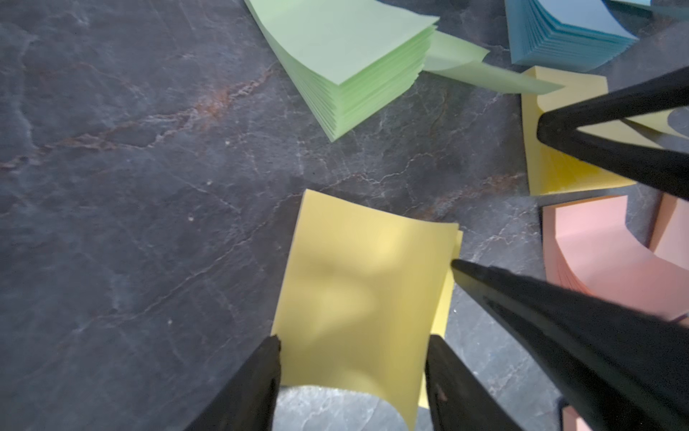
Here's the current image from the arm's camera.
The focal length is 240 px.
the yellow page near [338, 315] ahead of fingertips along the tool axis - 0.015 m
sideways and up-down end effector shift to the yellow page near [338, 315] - left 0.004 m, then up 0.000 m
